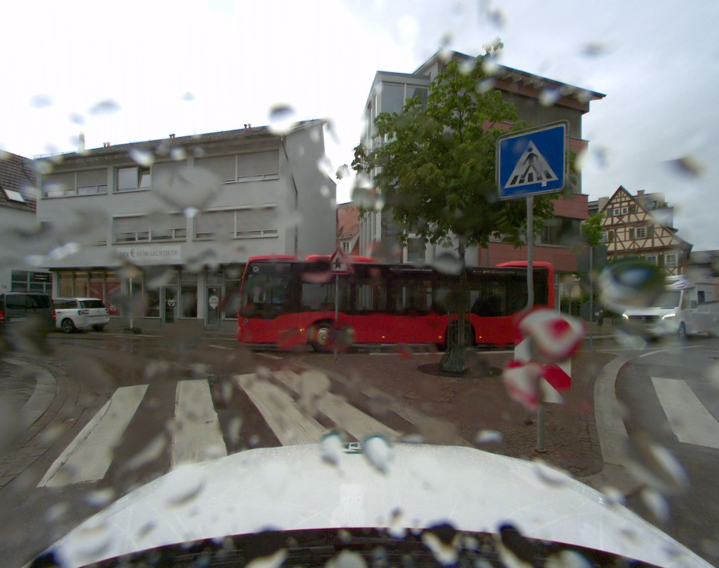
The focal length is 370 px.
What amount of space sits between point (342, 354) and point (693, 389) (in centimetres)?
737

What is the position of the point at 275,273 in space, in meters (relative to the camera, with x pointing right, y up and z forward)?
(-2.60, 0.30, 11.42)

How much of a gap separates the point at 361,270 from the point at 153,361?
19.6 ft

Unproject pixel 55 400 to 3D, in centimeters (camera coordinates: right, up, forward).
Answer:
(-485, -183, 574)

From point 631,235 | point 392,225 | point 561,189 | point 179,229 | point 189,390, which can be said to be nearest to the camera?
point 561,189

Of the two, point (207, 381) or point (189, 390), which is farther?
point (207, 381)

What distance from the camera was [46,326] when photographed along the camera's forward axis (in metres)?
13.6

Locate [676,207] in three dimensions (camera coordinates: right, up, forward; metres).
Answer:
(47.93, 11.33, 57.75)

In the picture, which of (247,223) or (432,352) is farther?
(247,223)

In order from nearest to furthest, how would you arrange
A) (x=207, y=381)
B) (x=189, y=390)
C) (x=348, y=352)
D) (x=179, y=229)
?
(x=189, y=390) → (x=207, y=381) → (x=348, y=352) → (x=179, y=229)

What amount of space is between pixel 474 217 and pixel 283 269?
6.15m

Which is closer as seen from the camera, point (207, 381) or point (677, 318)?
point (207, 381)

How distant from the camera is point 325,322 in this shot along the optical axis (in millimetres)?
12158

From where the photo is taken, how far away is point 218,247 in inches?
717

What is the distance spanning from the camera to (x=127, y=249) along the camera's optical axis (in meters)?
19.4

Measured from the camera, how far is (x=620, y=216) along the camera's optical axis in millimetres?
39388

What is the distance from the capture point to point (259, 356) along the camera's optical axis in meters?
10.7

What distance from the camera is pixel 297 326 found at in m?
11.4

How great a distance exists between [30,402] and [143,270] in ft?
54.2

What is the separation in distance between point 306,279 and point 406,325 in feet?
12.7

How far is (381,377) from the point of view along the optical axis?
7170mm

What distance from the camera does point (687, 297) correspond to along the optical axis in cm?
1577

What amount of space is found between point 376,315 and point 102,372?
21.4 ft
